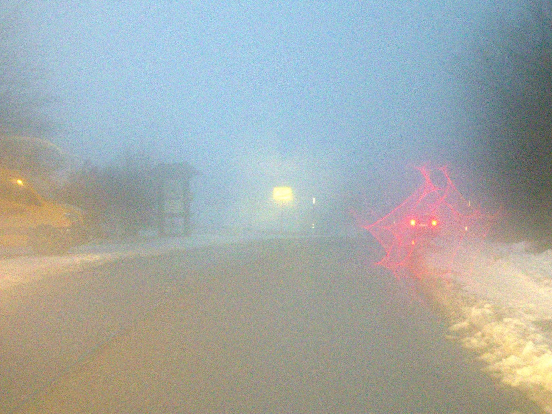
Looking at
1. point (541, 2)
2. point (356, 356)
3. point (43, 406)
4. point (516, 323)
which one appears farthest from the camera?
point (541, 2)

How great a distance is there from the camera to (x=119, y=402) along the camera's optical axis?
27.9 ft

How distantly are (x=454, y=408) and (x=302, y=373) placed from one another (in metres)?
1.85

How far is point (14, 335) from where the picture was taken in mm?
12148

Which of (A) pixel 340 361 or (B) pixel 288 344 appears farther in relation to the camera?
(B) pixel 288 344

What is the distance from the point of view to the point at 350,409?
27.5 feet

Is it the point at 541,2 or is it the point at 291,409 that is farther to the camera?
the point at 541,2

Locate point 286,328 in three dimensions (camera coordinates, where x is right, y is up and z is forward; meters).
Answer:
(0.12, -1.33, 13.06)

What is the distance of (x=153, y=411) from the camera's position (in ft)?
26.7

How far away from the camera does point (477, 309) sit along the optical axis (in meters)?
14.2

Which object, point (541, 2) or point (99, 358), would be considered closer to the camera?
point (99, 358)

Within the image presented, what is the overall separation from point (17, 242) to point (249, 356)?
1978 centimetres

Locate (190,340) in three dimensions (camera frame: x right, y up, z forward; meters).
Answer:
(-0.87, -1.35, 12.05)

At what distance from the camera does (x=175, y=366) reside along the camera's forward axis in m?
10.3

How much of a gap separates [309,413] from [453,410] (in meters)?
1.09

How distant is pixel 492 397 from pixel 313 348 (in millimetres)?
2865

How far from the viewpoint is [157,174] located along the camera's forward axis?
4525 cm

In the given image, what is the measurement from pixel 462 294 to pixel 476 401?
7.51 metres

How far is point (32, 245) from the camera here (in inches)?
1169

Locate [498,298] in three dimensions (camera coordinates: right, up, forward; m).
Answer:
(2.98, -1.22, 15.87)

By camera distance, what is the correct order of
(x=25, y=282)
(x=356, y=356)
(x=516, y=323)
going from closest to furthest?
(x=356, y=356) → (x=516, y=323) → (x=25, y=282)

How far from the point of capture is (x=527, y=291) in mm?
17243

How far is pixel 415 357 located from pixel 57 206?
20.0 metres
